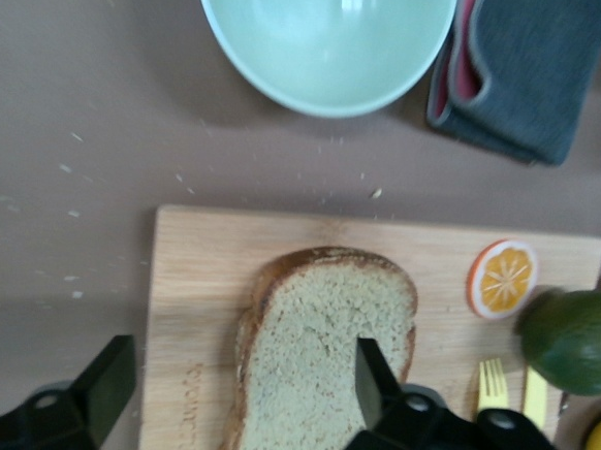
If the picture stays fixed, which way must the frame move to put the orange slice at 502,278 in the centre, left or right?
right
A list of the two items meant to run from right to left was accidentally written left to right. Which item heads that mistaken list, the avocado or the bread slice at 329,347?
the bread slice
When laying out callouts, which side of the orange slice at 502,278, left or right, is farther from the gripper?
right
